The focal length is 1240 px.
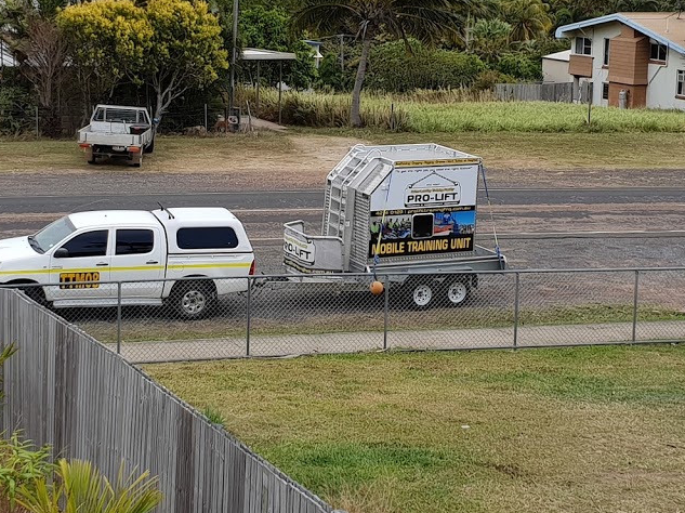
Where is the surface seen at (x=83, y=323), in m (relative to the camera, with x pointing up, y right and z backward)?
(-1.03, -3.99, -19.01)

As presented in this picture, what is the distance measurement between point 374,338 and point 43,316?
8.33 meters

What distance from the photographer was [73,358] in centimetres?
1049

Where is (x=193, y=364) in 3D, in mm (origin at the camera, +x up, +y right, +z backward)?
(-1513, -2099, -17390)

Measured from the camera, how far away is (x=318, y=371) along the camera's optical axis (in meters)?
17.0

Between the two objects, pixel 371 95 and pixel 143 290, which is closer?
pixel 143 290

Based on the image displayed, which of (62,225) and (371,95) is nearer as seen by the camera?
(62,225)

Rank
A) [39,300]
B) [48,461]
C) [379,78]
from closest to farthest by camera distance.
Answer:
1. [48,461]
2. [39,300]
3. [379,78]

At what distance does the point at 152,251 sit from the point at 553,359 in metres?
6.49

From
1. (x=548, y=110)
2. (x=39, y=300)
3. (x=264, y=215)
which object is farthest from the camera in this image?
(x=548, y=110)

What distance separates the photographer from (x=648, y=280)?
925 inches

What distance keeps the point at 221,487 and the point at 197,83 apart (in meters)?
34.9

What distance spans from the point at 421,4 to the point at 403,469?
3329 cm

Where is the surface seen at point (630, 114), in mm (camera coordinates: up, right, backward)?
(5860, 11822, -51578)

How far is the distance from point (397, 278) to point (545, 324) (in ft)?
8.27

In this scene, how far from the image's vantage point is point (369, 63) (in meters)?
68.2

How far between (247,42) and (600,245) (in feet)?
120

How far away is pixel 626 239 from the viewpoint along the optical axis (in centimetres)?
2823

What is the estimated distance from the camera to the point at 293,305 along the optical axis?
2033cm

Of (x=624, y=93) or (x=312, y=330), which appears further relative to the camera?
(x=624, y=93)

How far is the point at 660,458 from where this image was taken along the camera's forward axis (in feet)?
43.9

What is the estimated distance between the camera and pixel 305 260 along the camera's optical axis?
21392 millimetres

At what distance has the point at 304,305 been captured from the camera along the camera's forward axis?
2038 cm
